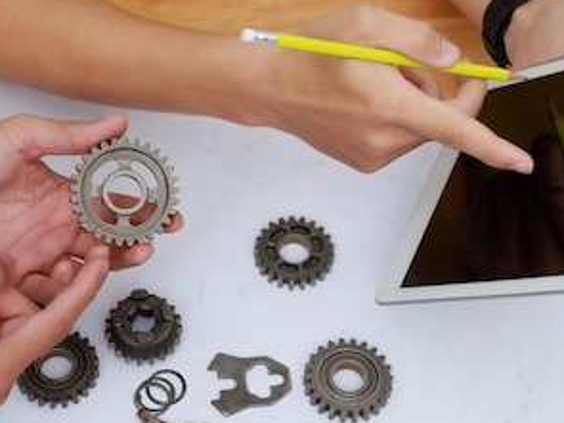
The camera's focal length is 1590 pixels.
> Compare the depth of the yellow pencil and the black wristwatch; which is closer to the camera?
The yellow pencil.
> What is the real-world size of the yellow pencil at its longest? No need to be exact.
~15 centimetres.
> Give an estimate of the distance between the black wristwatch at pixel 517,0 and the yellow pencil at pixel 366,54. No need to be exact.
~19 centimetres.
